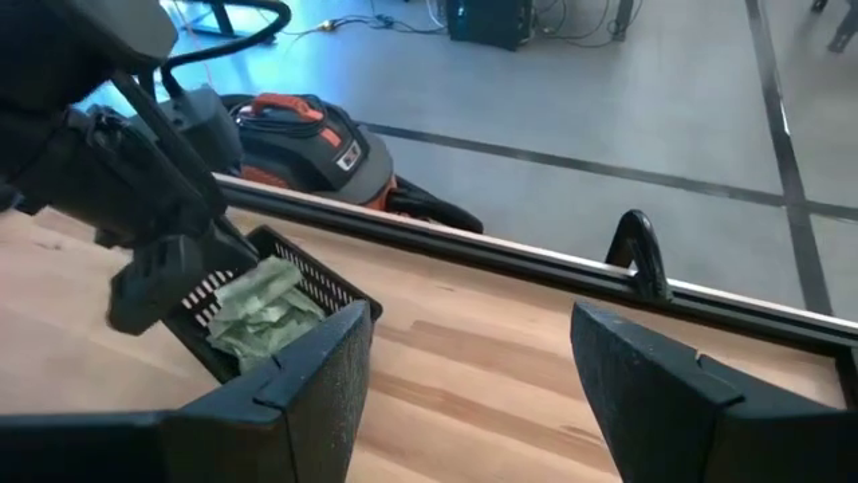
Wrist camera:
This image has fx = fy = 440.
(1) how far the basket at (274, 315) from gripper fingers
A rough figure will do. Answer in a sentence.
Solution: From the fingertips, the distance to the basket at (274, 315) comes to 29 centimeters.
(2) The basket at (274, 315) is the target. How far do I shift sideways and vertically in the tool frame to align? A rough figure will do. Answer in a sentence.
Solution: Aligning the claw with the basket at (274, 315) in the gripper's own frame takes 14 centimeters left and 13 centimeters down.
